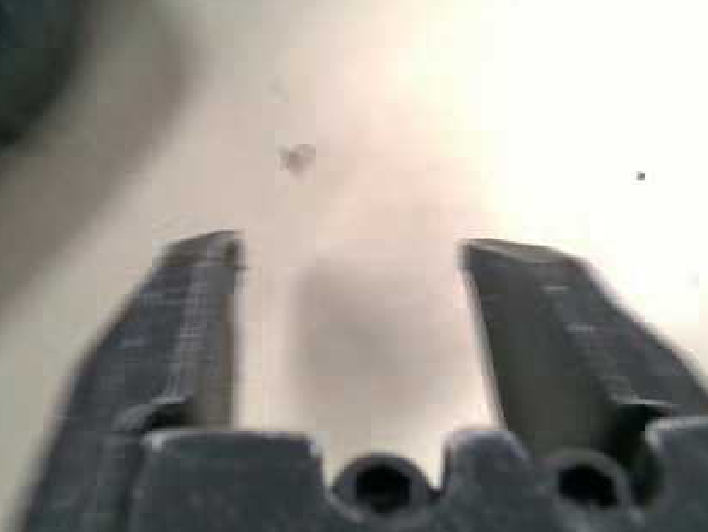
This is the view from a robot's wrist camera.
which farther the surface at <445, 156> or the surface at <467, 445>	the surface at <445, 156>
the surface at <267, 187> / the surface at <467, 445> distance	8.5 centimeters
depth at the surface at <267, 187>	13.5 centimeters
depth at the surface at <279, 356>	12.9 centimeters
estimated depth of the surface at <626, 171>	13.9 centimeters
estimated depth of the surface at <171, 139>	13.5 centimeters
